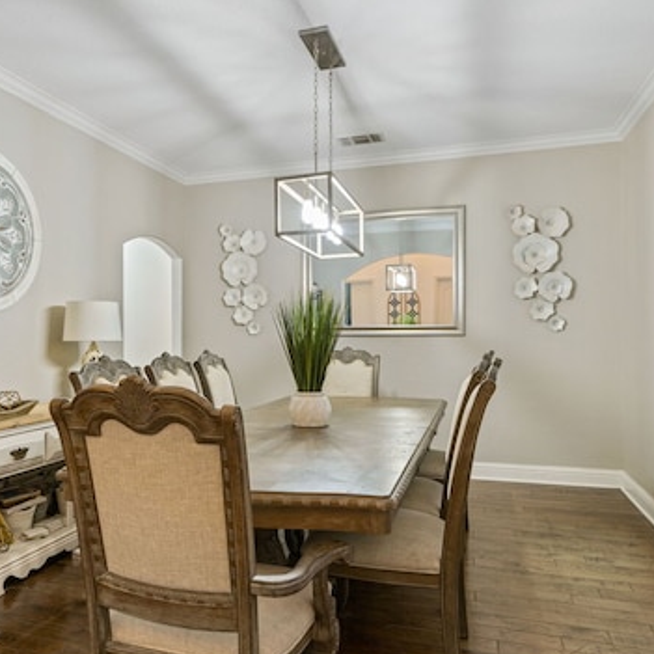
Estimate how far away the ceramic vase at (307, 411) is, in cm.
276.8
